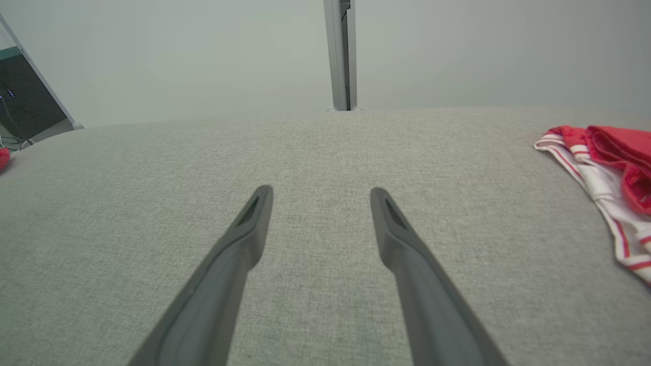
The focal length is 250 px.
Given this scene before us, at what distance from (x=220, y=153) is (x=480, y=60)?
1.924 feet

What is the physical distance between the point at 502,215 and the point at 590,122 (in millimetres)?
238

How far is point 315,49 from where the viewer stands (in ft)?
1.955

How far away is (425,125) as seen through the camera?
0.306m

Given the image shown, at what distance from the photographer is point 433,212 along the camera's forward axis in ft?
0.615

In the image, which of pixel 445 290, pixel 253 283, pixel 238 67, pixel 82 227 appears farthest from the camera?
pixel 238 67

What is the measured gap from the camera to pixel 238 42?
0.614 meters

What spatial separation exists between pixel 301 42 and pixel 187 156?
436 millimetres

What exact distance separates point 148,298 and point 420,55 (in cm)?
64.0

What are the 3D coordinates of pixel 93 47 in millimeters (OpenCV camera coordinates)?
(-667, -382, 680)

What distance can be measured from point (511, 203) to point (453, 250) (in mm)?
72

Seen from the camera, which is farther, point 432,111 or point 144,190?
point 432,111

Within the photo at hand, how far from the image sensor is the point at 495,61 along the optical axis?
54.1 centimetres

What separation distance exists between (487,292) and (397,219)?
0.328 feet

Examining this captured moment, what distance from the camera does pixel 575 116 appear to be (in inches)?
11.79

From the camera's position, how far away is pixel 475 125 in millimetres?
297

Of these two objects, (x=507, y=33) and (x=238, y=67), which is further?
(x=238, y=67)

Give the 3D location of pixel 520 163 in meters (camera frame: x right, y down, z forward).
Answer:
(0.181, -0.015, 0.225)

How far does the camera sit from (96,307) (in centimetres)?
15.7

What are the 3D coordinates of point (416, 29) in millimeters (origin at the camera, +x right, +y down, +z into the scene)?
(201, -328, 534)

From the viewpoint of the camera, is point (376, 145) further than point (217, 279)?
Yes

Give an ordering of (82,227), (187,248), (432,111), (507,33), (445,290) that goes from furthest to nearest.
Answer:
(507,33) > (432,111) > (82,227) > (187,248) > (445,290)

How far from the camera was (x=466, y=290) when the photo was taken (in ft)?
0.463
